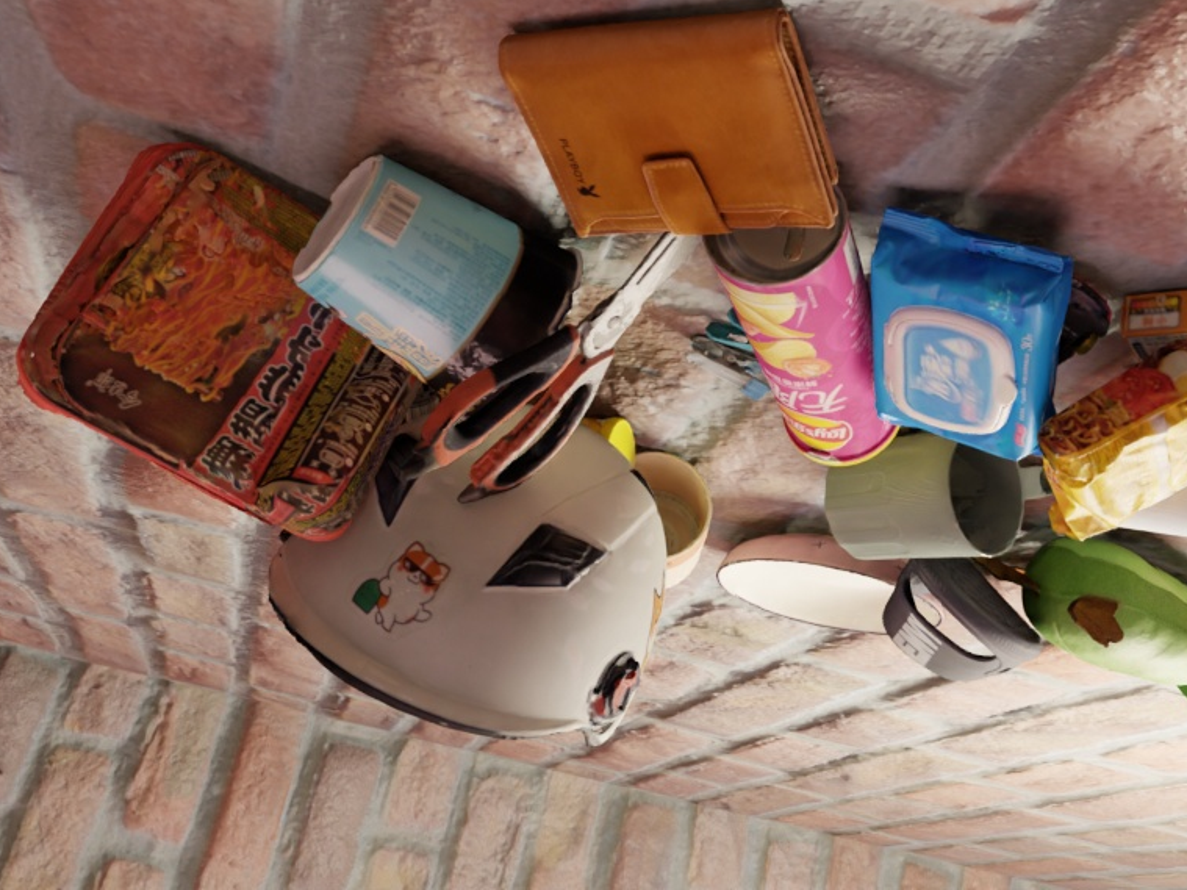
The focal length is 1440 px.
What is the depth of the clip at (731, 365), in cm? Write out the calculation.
Edges: (697, 334), (769, 395)
Actual span across the view ≈ 5.8 cm
Span in pixels = √((769 - 697)² + (395 - 334)²) = 94 px
Depth = focal length · actual span / span in pixels = 1440 · 5.8 / 94 = 88.9 cm
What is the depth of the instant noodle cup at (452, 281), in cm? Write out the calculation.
Edges: (324, 213), (550, 334)
Actual span across the view ≈ 13.4 cm
Span in pixels = √((550 - 324)² + (334 - 213)²) = 256 px
Depth = focal length · actual span / span in pixels = 1440 · 13.4 / 256 = 75.4 cm
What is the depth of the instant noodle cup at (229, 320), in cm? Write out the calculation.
Edges: (76, 249), (398, 423)
Actual span across the view ≈ 19.6 cm
Span in pixels = √((398 - 76)² + (423 - 249)²) = 366 px
Depth = focal length · actual span / span in pixels = 1440 · 19.6 / 366 = 77.1 cm
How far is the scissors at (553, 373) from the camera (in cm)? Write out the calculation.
Edges: (375, 481), (690, 250)
Actual span across the view ≈ 19.3 cm
Span in pixels = √((690 - 375)² + (481 - 250)²) = 391 px
Depth = focal length · actual span / span in pixels = 1440 · 19.3 / 391 = 71.1 cm
